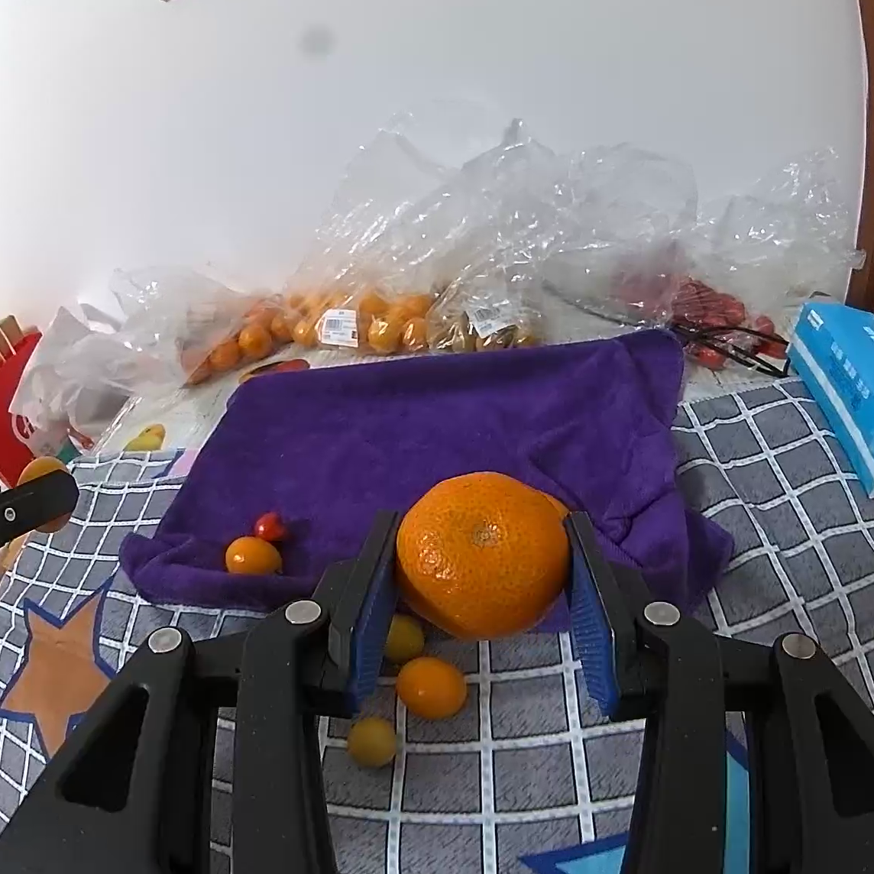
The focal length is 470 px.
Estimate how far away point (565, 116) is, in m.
0.411
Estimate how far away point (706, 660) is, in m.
0.061
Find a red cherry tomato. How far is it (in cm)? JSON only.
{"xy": [267, 526], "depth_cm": 27.3}
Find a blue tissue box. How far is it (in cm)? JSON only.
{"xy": [849, 354], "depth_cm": 25.8}
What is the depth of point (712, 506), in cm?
25.9
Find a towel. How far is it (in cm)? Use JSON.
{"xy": [331, 448], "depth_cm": 35.5}
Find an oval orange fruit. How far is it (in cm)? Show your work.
Location: (483, 554)
Endpoints: (396, 555), (568, 555)
Apparent size = 568 − 396 = 172 px
Physical size ≈ 3.7 cm
Distance from the camera = focal length × physical size ÷ apparent size = 470 × 3.7 ÷ 172 = 10.1 cm
